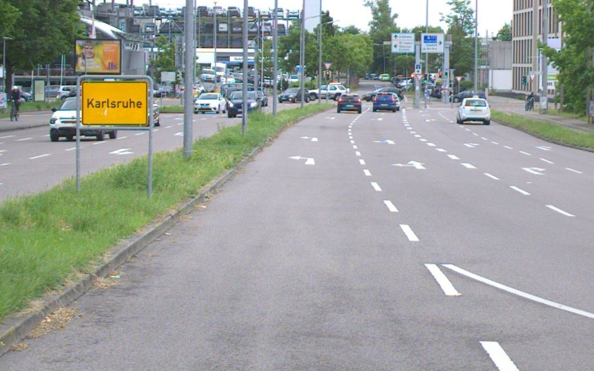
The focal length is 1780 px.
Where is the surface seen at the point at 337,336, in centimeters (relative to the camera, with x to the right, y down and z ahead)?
(28, 104, 1232)

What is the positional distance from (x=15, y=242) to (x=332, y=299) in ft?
10.4

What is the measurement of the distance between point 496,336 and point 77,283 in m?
3.39

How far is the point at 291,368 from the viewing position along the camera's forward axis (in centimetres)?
1079

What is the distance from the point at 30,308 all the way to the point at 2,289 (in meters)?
0.96

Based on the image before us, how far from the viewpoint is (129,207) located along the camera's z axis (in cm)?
2215

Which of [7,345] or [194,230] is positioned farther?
[194,230]

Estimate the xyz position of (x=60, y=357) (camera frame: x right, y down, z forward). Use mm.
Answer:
(-1458, 1057, 11050)

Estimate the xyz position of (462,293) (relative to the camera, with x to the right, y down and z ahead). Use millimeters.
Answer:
(1439, 931, 15432)

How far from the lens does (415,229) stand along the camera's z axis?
76.8ft

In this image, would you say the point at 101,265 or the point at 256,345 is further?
the point at 101,265

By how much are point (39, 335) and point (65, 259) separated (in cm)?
321

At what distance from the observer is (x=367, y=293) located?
1533 centimetres

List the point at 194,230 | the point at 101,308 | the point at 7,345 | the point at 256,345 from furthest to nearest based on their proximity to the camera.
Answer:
the point at 194,230 > the point at 101,308 > the point at 256,345 > the point at 7,345

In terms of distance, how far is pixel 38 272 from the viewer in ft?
44.8

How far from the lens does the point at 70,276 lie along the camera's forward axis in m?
13.7

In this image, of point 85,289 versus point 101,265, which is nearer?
point 85,289

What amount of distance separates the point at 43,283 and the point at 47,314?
103cm

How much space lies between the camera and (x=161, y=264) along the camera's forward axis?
17388 mm

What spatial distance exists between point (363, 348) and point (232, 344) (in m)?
0.89

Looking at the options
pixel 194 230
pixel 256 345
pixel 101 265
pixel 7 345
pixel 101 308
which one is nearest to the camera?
pixel 7 345

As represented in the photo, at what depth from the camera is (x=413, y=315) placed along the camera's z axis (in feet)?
45.2

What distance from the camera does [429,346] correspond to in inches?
466
